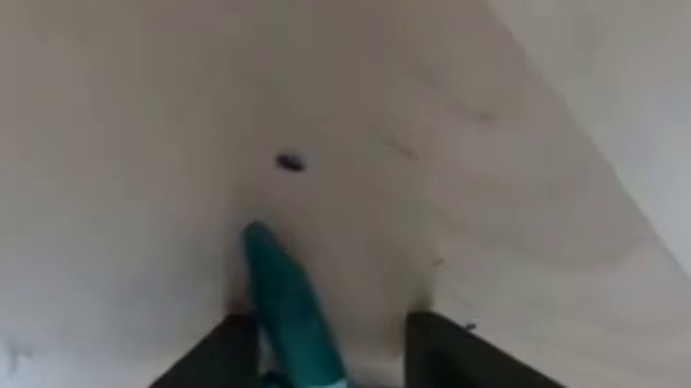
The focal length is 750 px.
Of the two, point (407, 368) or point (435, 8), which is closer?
point (435, 8)

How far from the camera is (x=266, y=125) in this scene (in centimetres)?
8.0

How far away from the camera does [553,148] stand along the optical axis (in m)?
0.09

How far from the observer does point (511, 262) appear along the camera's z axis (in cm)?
9.7

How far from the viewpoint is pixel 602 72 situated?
0.08 meters

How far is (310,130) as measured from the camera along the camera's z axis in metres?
0.08

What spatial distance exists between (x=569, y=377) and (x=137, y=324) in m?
0.06

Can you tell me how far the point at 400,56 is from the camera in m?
0.08

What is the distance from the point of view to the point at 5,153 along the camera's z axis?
0.08 metres

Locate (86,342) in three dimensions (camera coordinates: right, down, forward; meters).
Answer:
(-0.033, 0.019, 0.092)

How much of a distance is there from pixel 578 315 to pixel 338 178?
4.2 cm

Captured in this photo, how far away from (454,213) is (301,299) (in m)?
0.02

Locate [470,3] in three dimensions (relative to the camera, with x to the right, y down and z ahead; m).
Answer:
(0.012, -0.019, 0.077)

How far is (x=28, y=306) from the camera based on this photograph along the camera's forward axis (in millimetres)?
87

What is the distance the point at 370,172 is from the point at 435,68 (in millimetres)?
14

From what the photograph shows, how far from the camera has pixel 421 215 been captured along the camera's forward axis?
0.09 meters

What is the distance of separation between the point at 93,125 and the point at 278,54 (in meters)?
0.02

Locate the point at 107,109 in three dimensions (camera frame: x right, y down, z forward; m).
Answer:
(-0.025, -0.009, 0.076)

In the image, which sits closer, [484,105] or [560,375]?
[484,105]
